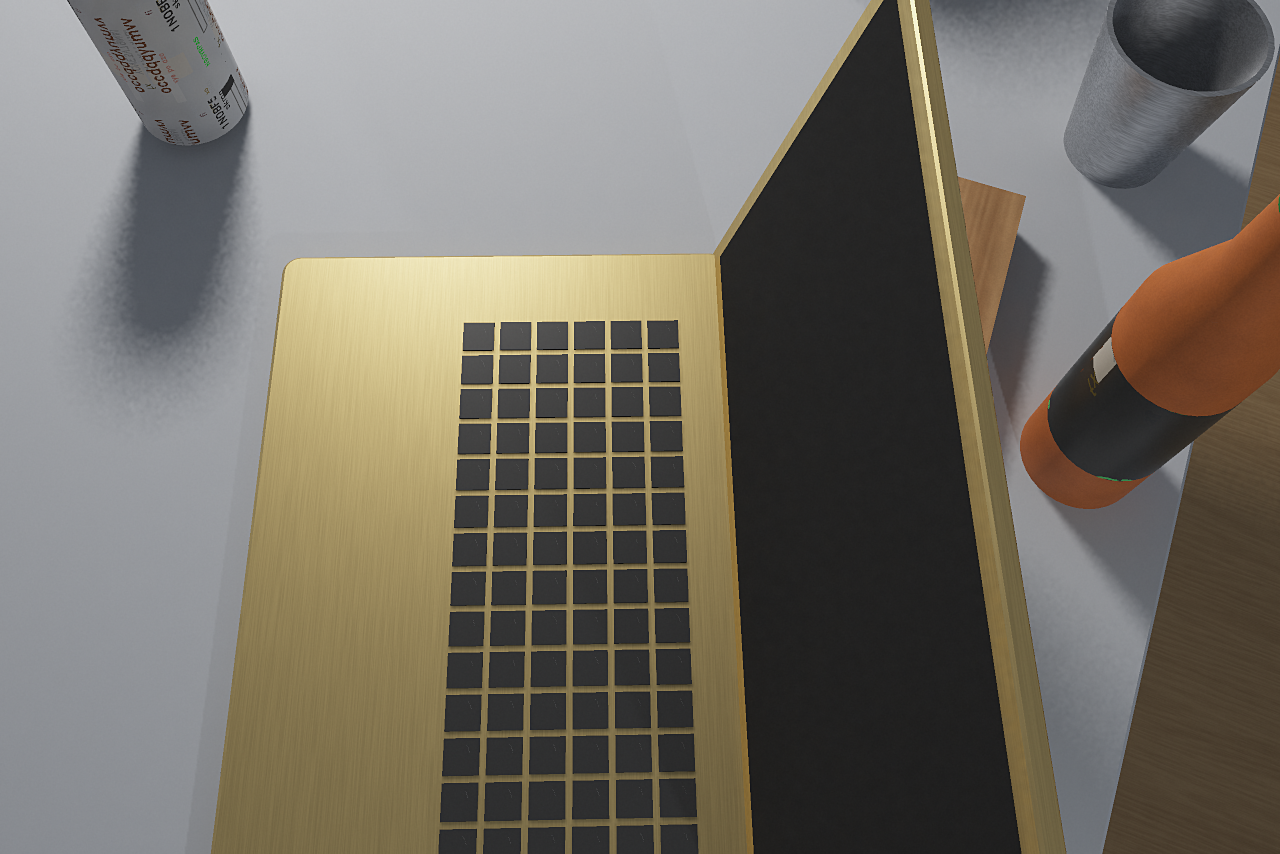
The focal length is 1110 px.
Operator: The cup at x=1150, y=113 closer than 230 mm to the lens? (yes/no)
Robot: No.
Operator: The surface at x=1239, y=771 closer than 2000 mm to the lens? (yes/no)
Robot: Yes.
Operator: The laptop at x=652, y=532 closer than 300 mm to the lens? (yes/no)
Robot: No.
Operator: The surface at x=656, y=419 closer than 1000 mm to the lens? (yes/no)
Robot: Yes.
